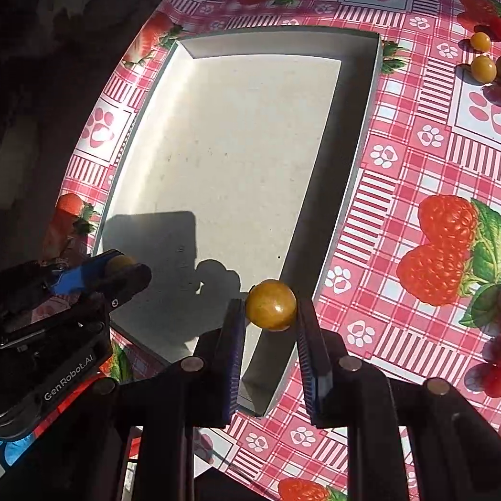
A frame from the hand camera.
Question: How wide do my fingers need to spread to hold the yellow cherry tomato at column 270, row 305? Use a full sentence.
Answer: The span of the yellow cherry tomato at column 270, row 305 from edge to edge is 0.020 meters.

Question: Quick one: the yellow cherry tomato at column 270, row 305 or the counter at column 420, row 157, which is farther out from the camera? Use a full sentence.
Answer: Comparing how far the counter at column 420, row 157 and the yellow cherry tomato at column 270, row 305 are from the camera, the farther is the counter.

